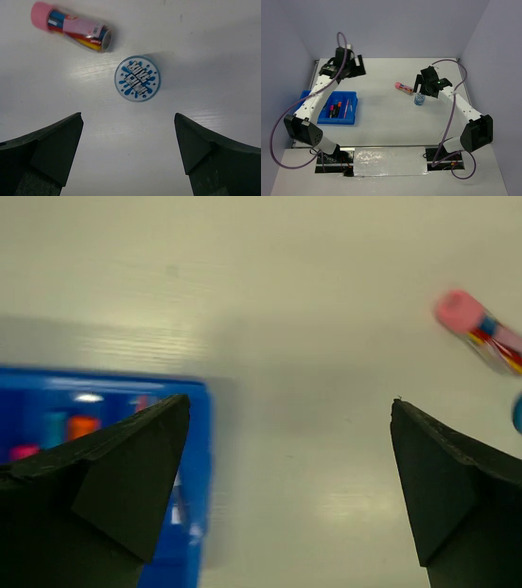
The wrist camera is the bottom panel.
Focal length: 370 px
Measured along the approach axis, the fingertips are short of the case @ 487,330 by 213 mm.
Measured against the claw, the case @ 487,330 lies right.
